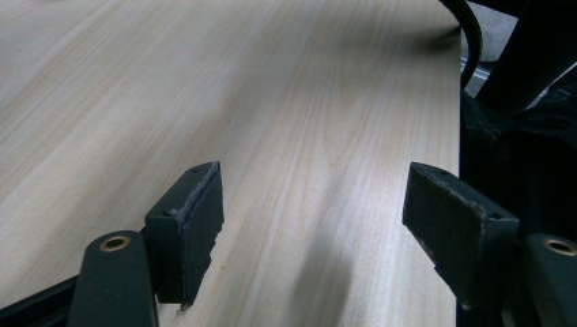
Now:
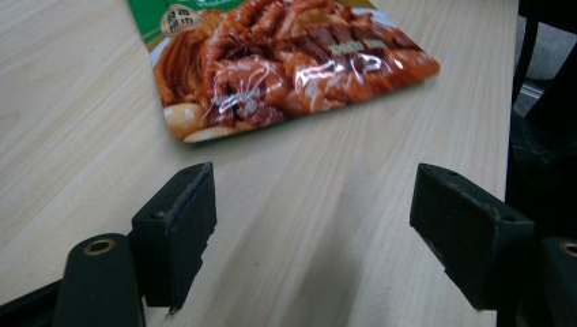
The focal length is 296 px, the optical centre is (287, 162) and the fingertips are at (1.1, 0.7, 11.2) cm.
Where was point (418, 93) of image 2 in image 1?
[374, 80]
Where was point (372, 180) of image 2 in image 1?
[333, 171]
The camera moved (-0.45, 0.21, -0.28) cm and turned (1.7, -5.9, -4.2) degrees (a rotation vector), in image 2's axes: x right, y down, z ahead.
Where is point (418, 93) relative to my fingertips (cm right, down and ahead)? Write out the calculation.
In image 1: (374, 80)
Lens distortion: small
With the camera's turn undone = (374, 80) rotated by (-1.7, 5.9, 4.2) degrees = (413, 94)
Disparity in x = 413 - 418 = -5 px, too small to triangulate
Estimated depth ≈ 18.1 cm
Right of the camera = (x - centre x) × depth / focal length = (418 - 287) × 18.1 / 296 = 8.0 cm
Down from the camera = (y - centre y) × depth / focal length = (93 - 162) × 18.1 / 296 = -4.2 cm
From the fingertips = (right, down, depth) - fingertips = (8.0, -4.2, 18.1) - (1.1, 0.7, 11.2) = (6.9, -4.9, 6.9) cm
Would the fingertips close on that exact spot? no
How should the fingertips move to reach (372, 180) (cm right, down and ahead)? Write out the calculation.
In image 1: (333, 171)
Lens distortion: small
With the camera's turn undone = (333, 171) rotated by (-1.7, 5.9, 4.2) degrees = (364, 185)
Disparity in x = 364 - 372 = -8 px, too small to triangulate
Estimated depth ≈ 14.7 cm
Right of the camera = (x - centre x) × depth / focal length = (372 - 287) × 14.7 / 296 = 4.2 cm
Down from the camera = (y - centre y) × depth / focal length = (180 - 162) × 14.7 / 296 = 0.9 cm
From the fingertips = (right, down, depth) - fingertips = (4.2, 0.9, 14.7) - (1.1, 0.7, 11.2) = (3.1, 0.2, 3.5) cm
Would the fingertips close on that exact spot? no
